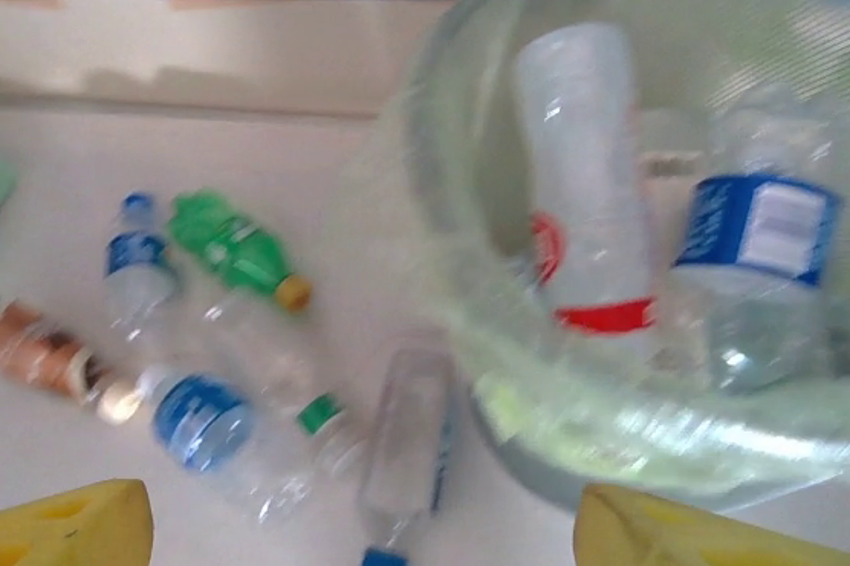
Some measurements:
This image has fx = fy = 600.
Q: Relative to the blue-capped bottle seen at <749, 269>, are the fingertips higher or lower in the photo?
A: lower
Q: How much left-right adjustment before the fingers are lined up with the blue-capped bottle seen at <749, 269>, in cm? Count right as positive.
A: 15.8
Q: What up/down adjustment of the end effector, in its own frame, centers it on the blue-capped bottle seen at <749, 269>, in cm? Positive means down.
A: 2.8
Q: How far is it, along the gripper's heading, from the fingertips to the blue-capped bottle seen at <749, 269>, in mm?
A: 156
